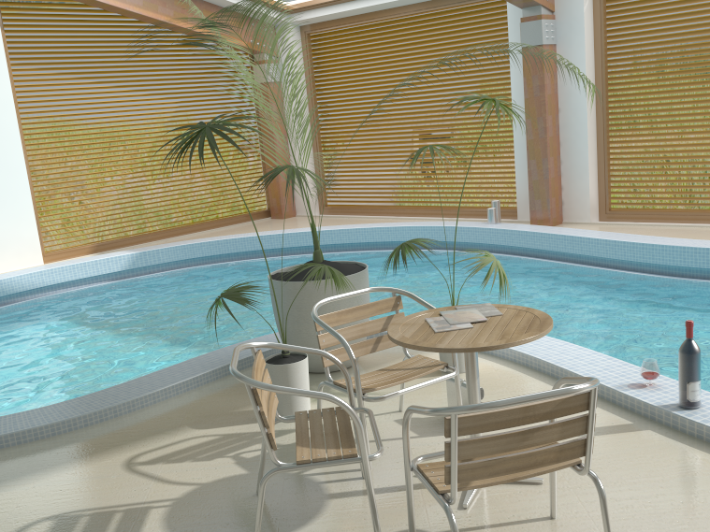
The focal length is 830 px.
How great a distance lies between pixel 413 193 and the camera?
12.7 meters

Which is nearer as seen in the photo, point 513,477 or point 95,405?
point 513,477

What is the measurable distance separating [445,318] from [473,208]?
8.31 metres

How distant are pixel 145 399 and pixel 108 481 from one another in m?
1.06

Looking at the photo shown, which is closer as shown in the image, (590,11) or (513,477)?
(513,477)

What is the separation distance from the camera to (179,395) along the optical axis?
5.24 metres

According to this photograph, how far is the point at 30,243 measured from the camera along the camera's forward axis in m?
11.0

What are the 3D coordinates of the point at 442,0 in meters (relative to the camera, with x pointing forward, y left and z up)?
(11.40, -1.20, 3.60)

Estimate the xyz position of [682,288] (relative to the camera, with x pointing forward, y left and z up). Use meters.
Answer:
(7.72, -3.07, -0.21)

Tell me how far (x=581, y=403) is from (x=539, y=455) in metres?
0.23

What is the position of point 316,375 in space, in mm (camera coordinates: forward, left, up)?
(5361, 248, -711)

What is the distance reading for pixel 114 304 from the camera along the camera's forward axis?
9.50 metres

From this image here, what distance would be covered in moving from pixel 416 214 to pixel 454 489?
9.90m

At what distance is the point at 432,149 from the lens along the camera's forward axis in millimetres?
4981

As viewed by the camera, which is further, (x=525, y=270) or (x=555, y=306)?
(x=525, y=270)

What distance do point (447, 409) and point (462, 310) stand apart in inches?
46.2

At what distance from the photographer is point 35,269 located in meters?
10.4

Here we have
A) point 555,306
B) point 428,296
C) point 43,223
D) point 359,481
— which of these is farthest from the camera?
point 43,223

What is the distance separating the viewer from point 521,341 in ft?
10.5

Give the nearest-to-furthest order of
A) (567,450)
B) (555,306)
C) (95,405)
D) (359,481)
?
(567,450)
(359,481)
(95,405)
(555,306)

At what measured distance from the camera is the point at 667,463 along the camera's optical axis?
3.63 m

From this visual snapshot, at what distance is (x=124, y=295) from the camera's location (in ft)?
32.6

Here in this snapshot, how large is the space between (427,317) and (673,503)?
1.28 meters
